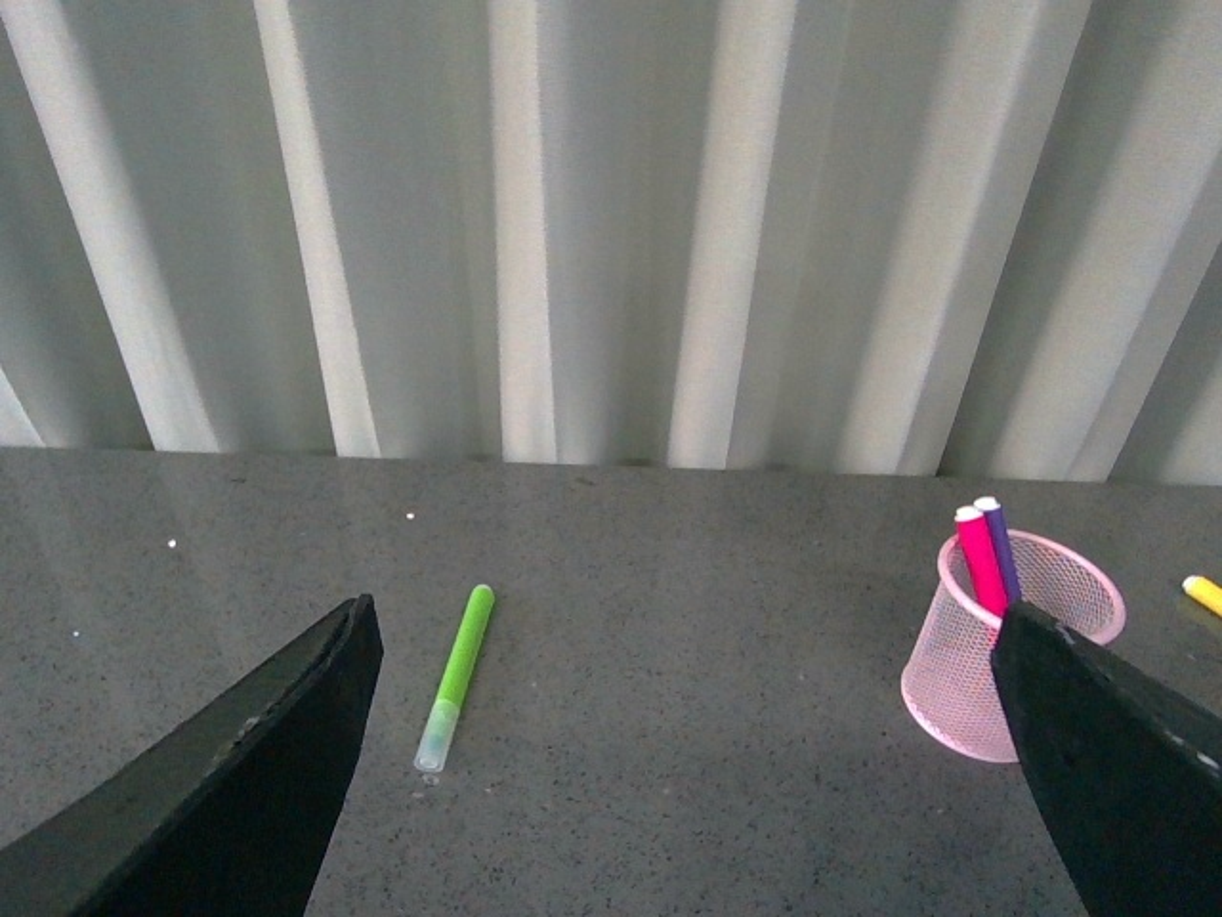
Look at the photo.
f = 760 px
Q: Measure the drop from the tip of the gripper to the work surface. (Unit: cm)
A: 27.5
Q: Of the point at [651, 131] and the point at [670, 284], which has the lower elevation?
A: point at [670, 284]
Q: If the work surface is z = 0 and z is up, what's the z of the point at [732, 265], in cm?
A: 18.7
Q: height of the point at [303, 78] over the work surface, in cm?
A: 30.0
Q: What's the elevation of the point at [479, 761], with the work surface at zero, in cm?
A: 0.0
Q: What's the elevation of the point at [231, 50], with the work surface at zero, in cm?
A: 31.1
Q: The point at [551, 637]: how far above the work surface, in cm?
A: 0.0
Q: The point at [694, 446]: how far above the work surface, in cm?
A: 2.2
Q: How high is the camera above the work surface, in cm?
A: 34.6
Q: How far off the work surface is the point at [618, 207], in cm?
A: 21.9
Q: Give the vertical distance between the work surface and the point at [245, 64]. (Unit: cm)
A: 30.3
